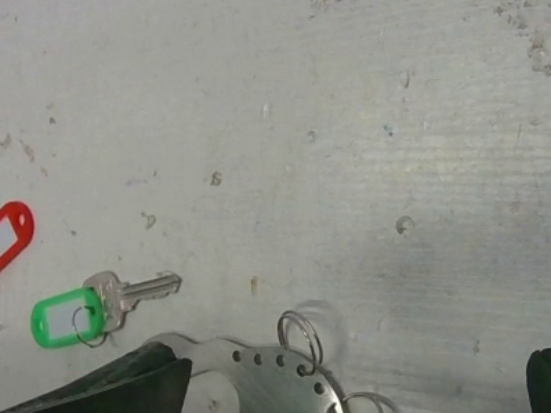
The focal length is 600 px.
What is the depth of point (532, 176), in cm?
17.7
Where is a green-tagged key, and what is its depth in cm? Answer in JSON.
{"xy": [66, 321], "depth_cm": 26.4}
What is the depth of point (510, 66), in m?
0.178
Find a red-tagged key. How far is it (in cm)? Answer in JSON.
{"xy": [2, 238], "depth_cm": 28.0}
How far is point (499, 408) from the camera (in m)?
0.186
